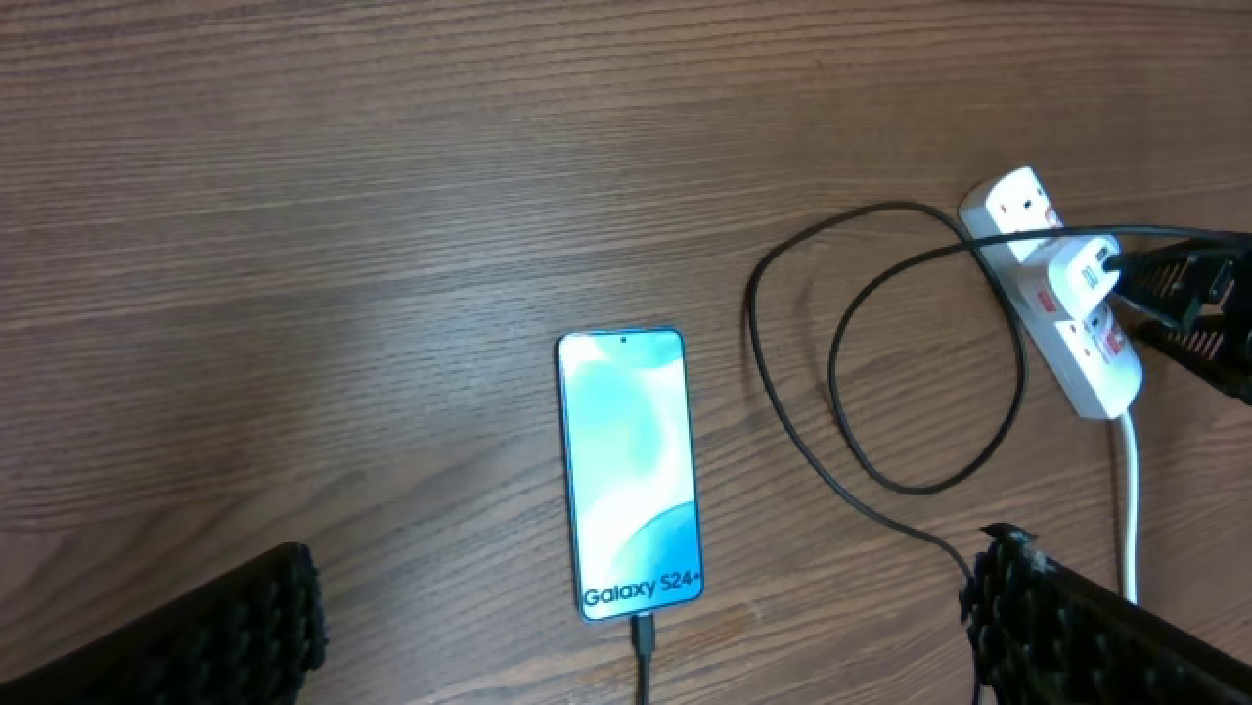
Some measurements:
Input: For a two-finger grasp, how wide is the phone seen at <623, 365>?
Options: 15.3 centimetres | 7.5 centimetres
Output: 7.5 centimetres
